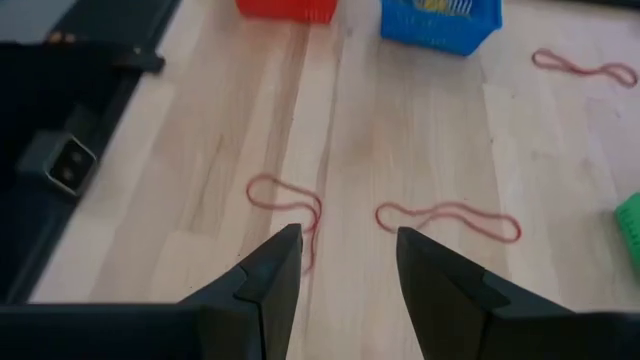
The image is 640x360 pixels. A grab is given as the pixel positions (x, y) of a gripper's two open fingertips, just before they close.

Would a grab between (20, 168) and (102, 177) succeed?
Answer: Yes

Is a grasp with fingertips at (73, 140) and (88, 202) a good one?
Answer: No

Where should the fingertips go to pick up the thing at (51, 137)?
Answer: [[57, 205], [101, 139]]

